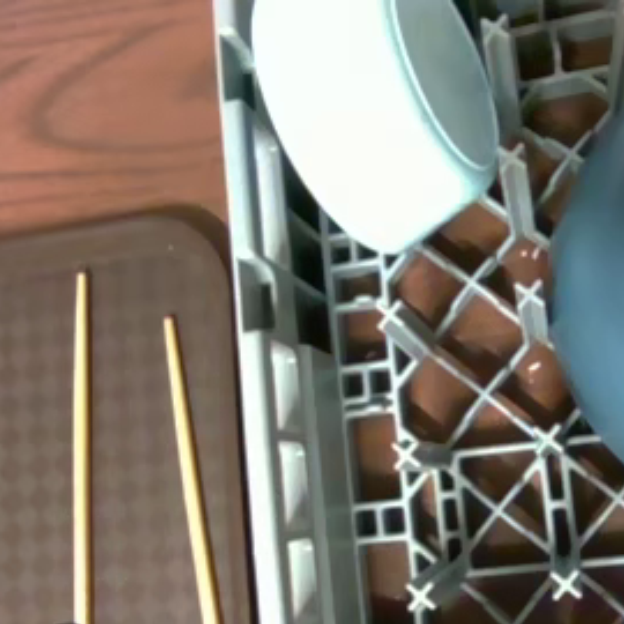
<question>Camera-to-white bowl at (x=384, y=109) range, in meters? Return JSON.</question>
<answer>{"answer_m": 0.256}</answer>
